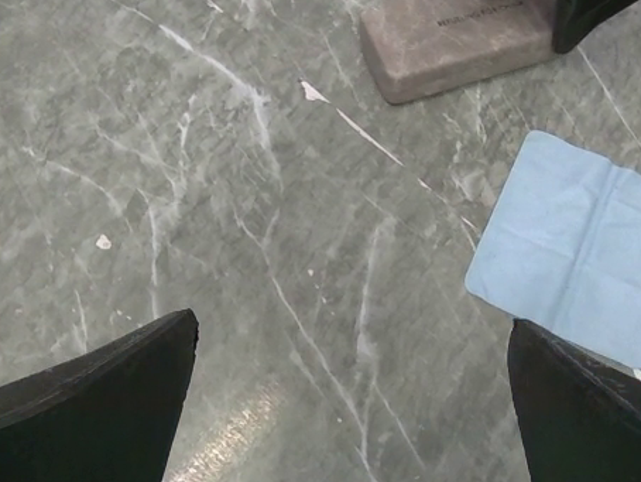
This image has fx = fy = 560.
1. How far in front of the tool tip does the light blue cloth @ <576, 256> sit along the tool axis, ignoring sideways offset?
approx. 17 centimeters
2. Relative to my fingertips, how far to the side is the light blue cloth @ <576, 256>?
15 centimeters to the right
